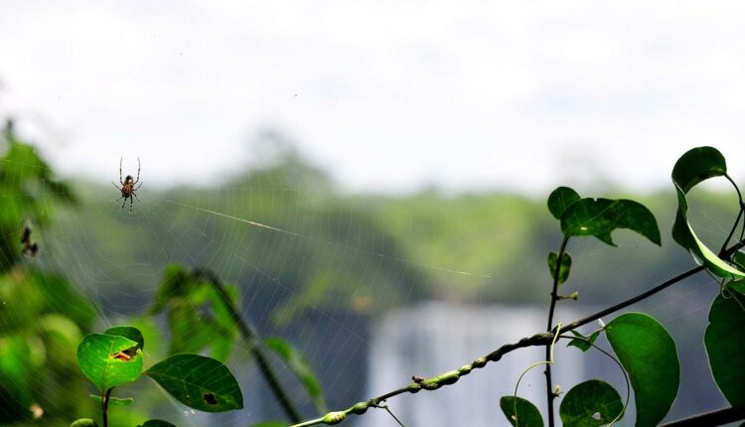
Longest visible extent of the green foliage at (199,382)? approximately 53 mm
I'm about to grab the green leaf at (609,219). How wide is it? approximately 24 mm
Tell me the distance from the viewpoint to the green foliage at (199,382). approximately 613 mm
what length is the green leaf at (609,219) approximately 52 mm
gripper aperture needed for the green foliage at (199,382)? approximately 29 mm
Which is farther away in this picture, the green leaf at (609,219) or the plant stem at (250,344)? the plant stem
